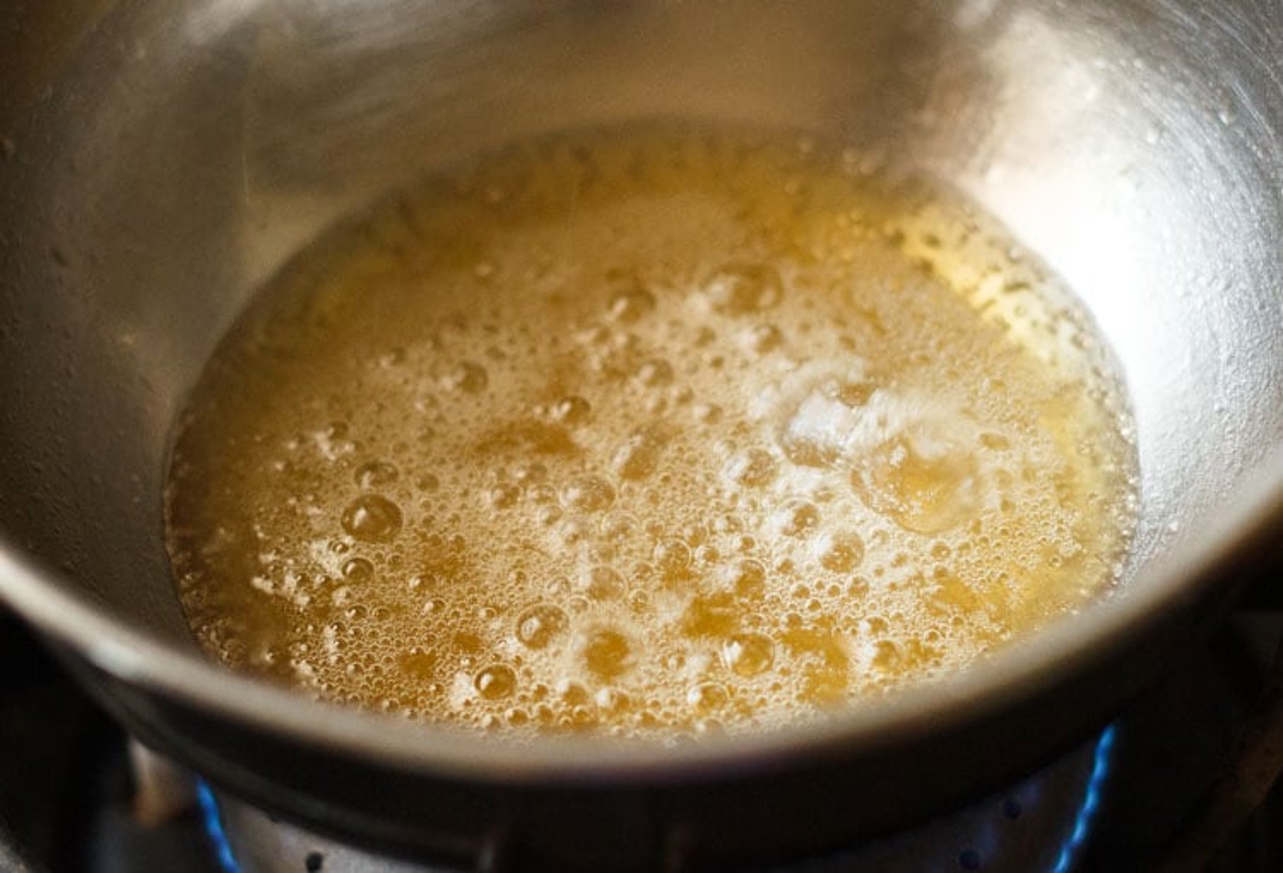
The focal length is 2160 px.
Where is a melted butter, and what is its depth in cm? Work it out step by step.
Position in the image: (645, 445)
Edge pixels: (173, 480), (1124, 418)
Apparent size = sqrt((1124 - 173)^2 + (480 - 418)^2) = 953 px
Physical size ≈ 14.3 cm
Distance from the camera = focal length * physical size / apparent size = 2160 * 14.3 / 953 = 32.4 cm
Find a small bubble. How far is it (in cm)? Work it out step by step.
Position in the image: (743, 288)
Edge pixels: (703, 295), (782, 283)
Apparent size = sqrt((782 - 703)^2 + (295 - 283)^2) = 80 px
Physical size ≈ 1.3 cm
Distance from the camera = focal length * physical size / apparent size = 2160 * 1.3 / 80 = 35.1 cm
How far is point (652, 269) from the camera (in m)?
0.351
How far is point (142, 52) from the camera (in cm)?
33.7
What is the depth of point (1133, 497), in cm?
31.6
